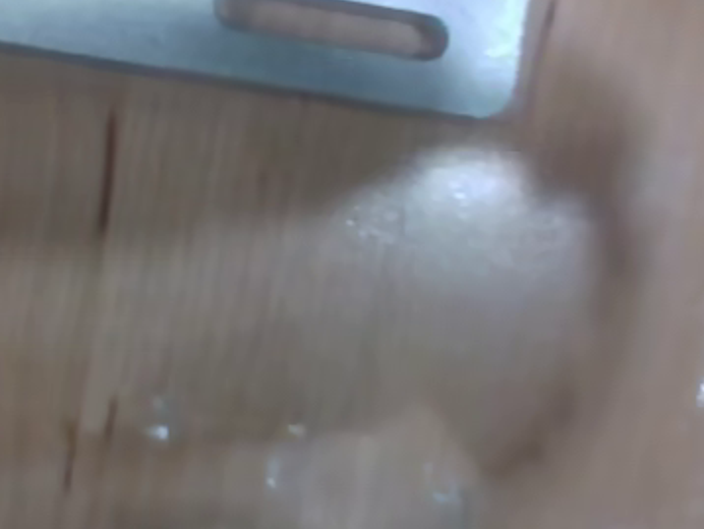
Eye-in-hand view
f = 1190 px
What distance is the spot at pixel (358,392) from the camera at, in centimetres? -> approx. 16.5 cm
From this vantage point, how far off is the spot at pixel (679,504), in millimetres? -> approx. 174 mm
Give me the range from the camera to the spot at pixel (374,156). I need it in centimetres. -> approx. 16.2 cm
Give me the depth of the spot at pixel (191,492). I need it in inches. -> approx. 6.4 in
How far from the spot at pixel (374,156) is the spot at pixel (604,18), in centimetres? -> approx. 3.6 cm
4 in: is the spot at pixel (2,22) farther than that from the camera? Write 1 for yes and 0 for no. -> 1
